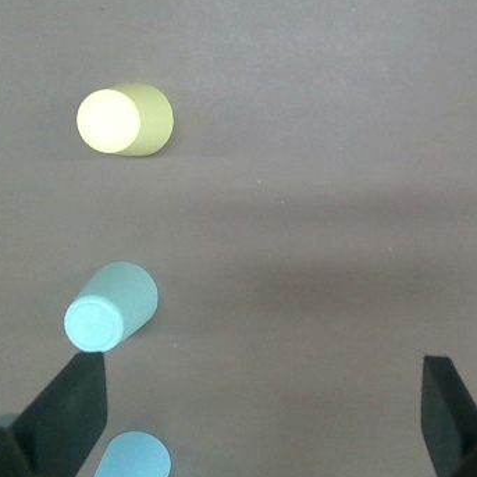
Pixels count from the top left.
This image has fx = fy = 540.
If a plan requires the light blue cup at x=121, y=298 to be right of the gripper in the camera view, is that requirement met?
No.

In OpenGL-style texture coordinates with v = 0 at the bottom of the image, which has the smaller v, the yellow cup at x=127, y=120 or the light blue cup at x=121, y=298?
The light blue cup.

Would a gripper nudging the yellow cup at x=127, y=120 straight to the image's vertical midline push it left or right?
Right.

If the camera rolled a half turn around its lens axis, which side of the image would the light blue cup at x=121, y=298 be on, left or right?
Right.

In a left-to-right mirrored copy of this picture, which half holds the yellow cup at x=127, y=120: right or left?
Right.

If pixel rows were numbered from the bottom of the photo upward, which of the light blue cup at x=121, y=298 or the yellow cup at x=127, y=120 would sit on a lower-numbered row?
The light blue cup.

